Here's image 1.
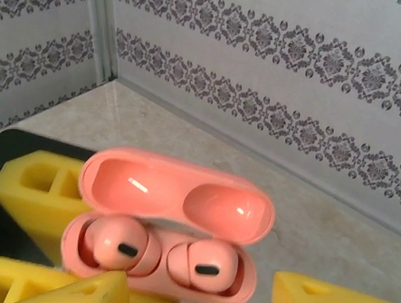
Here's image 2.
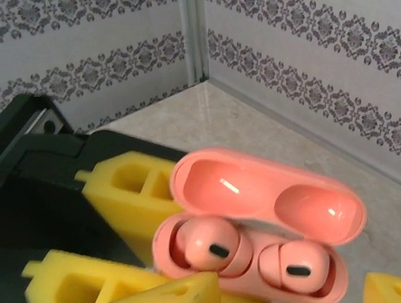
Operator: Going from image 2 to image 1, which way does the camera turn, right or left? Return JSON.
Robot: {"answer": "right"}
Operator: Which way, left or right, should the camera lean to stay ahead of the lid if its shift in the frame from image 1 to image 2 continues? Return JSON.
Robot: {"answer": "right"}
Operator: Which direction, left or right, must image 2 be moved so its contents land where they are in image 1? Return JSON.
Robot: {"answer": "left"}
